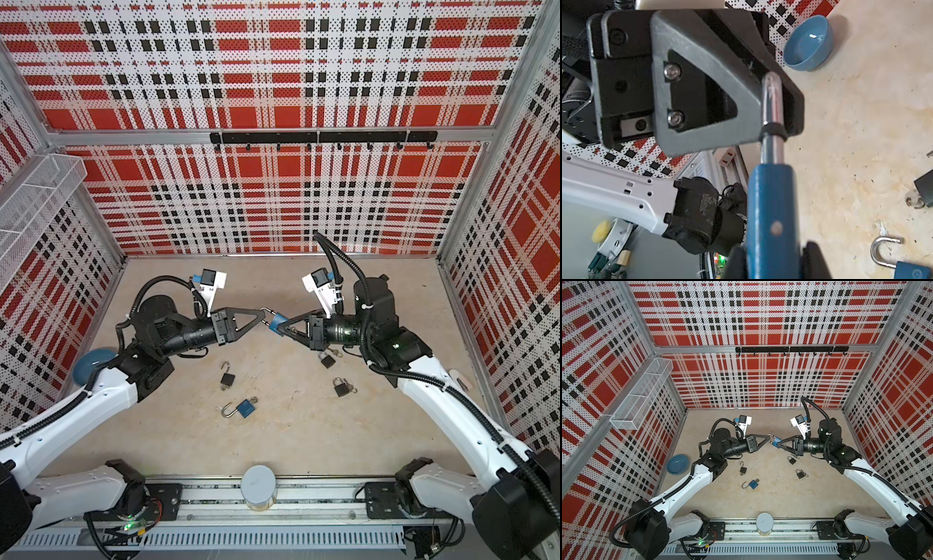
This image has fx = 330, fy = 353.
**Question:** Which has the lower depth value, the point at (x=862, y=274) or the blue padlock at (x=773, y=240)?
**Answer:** the blue padlock at (x=773, y=240)

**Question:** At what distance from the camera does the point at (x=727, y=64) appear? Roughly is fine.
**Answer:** approximately 126 millimeters

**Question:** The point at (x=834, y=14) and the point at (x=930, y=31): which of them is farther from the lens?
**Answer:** the point at (x=834, y=14)

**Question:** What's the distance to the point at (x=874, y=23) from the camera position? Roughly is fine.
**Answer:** approximately 567 millimeters

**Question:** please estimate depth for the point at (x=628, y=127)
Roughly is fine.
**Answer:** approximately 181 millimeters

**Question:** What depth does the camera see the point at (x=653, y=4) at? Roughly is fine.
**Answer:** approximately 169 millimeters

